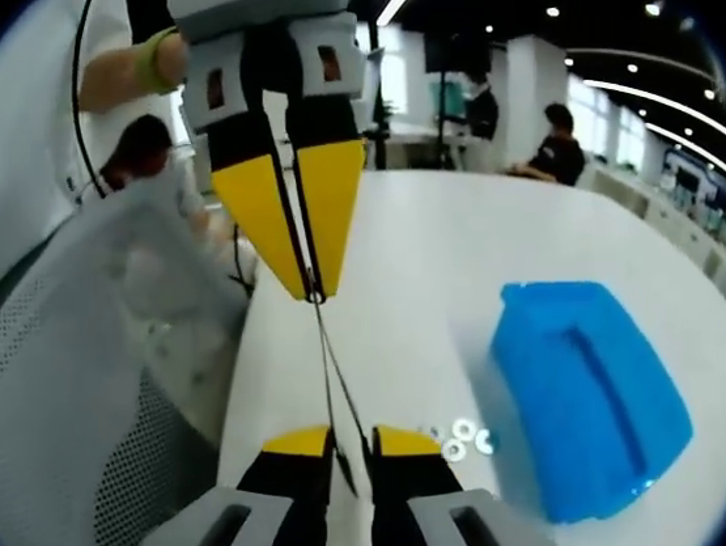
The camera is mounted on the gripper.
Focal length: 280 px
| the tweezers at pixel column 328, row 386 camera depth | 17.9 centimeters. |
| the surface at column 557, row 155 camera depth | 141.4 centimeters. |
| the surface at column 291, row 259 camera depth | 8.7 centimeters. |
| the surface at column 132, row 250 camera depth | 16.1 centimeters. |
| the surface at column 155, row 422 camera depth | 13.3 centimeters. |
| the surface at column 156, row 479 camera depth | 10.4 centimeters. |
